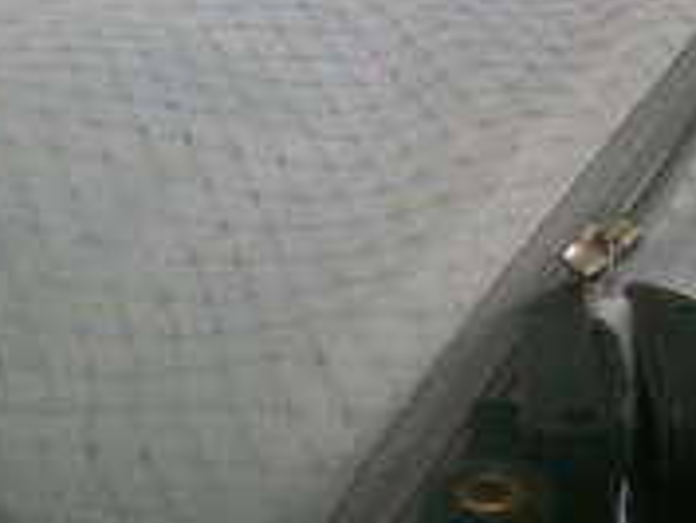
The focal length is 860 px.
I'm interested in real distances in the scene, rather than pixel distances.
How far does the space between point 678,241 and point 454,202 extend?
41 millimetres

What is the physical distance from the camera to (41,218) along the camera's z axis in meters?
0.136

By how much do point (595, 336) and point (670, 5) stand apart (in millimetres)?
89

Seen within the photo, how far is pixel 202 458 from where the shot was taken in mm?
110

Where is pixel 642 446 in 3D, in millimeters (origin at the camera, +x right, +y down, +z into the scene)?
(29, 18, 81)

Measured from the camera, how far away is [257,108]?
152mm

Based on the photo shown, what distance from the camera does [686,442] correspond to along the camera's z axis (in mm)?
70

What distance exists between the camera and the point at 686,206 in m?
0.138

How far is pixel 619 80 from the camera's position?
0.143 m

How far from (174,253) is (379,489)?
4.6cm

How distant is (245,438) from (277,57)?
0.081m

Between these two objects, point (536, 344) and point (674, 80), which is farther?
point (674, 80)

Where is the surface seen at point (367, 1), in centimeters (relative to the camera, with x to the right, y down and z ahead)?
(0.5, -5.2, 17.6)

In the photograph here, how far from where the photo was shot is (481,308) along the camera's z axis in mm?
113

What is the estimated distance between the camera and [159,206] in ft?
0.444

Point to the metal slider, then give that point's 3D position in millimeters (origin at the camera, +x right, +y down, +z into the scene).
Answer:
(599,245), at (35, -2, 116)
